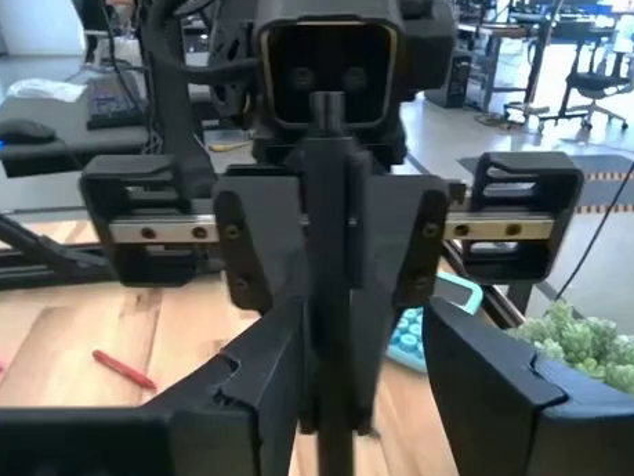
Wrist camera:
I'd like the distance from the camera to point <47, 33>. Tell me briefly.
Its depth is about 507.4 centimeters.
What is the distance between the camera and point <33, 7>? Tell me briefly.
That's 492.4 centimeters.
How far back from the lens is point <351, 442>? Tell me briefly.
Close to 11.5 centimeters.
What's the length of the vector from point <47, 33> to point <290, 170>? Tell me briefly.
Best guess: 618.0 centimeters.
